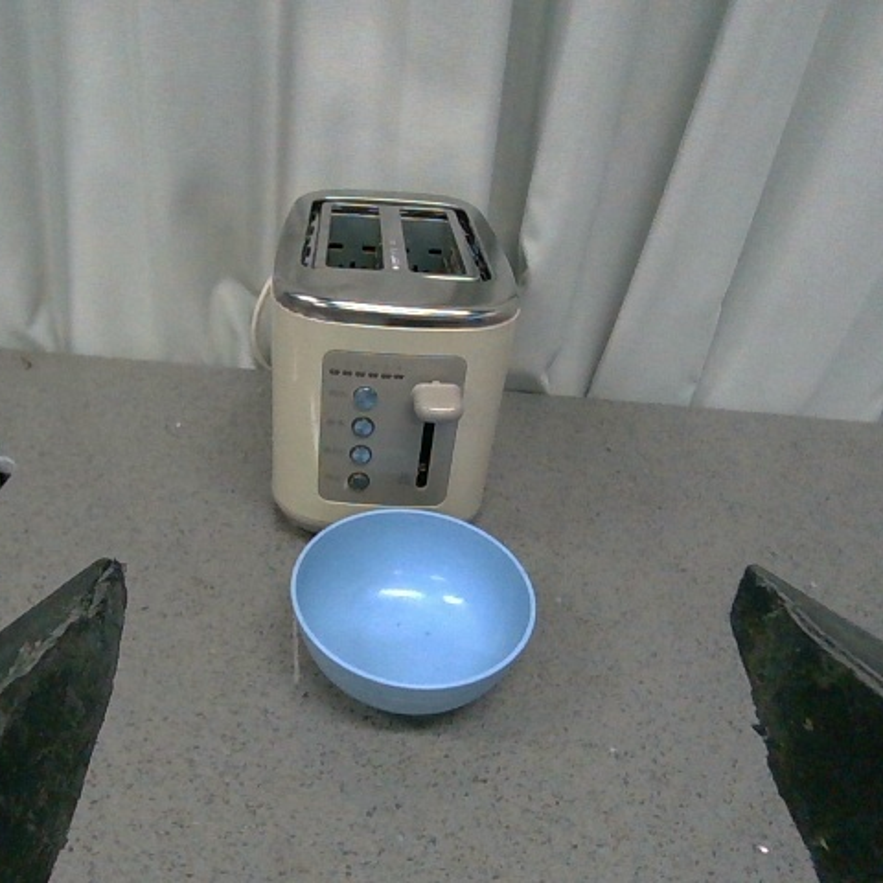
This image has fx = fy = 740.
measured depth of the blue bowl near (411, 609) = 46.0 cm
